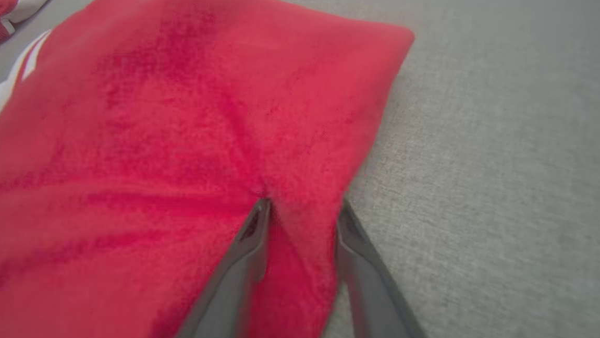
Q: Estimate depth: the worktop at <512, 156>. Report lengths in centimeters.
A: roughly 9.5 cm
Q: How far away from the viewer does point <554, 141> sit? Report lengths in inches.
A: roughly 3.7 in
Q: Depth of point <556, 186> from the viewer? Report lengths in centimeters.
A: roughly 8.6 cm
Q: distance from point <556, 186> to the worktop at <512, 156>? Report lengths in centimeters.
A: roughly 1.7 cm
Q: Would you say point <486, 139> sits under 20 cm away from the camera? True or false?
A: true
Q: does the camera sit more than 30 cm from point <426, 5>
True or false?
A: false
